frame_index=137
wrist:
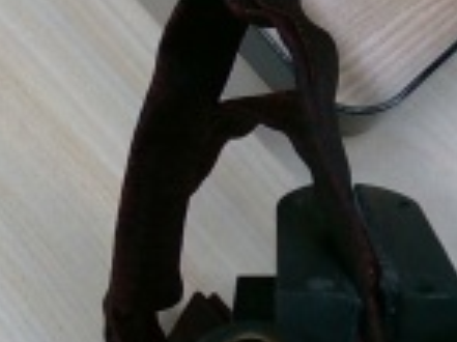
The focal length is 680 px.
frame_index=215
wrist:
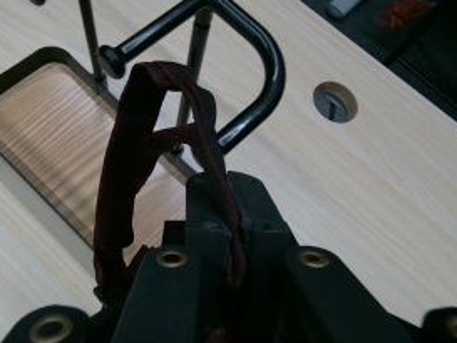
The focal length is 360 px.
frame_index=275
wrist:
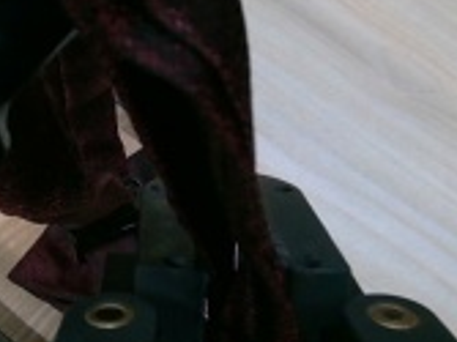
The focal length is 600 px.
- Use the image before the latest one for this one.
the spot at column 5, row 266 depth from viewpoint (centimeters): 26
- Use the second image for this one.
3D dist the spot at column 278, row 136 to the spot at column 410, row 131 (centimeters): 15
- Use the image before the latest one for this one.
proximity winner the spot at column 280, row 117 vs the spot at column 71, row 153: spot at column 71, row 153
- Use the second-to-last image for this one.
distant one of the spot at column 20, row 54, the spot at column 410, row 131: spot at column 410, row 131
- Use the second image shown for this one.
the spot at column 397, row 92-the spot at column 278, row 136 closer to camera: spot at column 278, row 136
